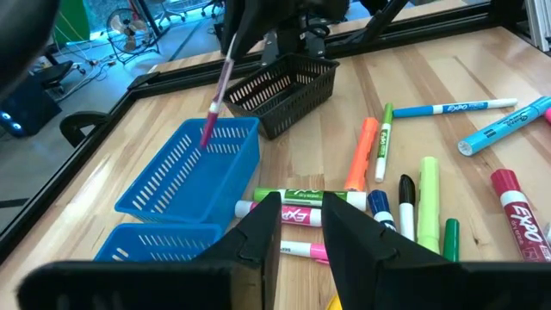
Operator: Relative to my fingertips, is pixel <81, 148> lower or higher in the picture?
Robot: Higher.
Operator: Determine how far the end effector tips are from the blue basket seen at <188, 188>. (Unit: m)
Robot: 0.280 metres.
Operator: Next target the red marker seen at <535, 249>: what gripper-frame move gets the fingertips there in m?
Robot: 0.174 metres to the right; 0.074 metres down; 0.068 metres forward.
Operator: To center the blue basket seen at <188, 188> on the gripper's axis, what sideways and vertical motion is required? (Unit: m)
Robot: 0.126 metres to the left; 0.104 metres down.
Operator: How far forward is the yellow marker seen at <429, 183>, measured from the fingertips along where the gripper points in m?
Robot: 0.142 metres.
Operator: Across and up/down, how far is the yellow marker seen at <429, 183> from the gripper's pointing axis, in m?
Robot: 0.133 metres to the right; 0.058 metres down.
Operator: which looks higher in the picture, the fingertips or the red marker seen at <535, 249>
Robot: The fingertips.
